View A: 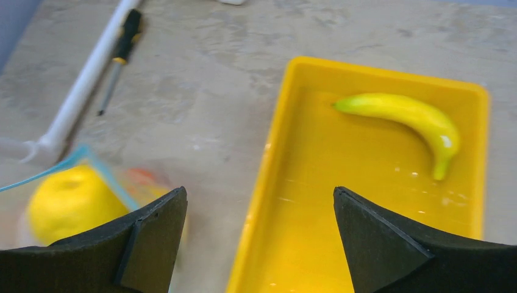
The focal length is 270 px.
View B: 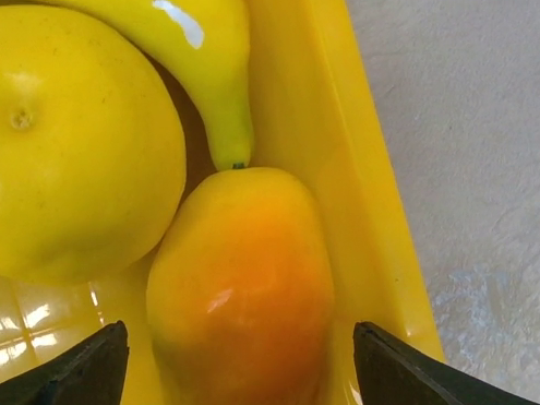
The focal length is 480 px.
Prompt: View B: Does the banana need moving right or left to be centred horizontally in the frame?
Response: Right.

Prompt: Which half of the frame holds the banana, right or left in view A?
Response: Right.

